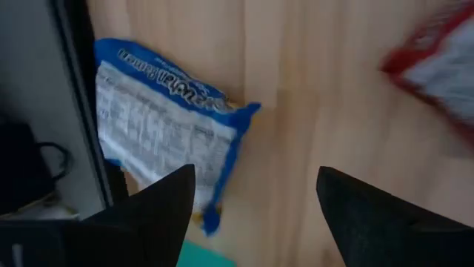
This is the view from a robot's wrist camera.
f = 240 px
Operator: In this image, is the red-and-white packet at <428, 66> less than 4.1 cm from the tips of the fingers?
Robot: no
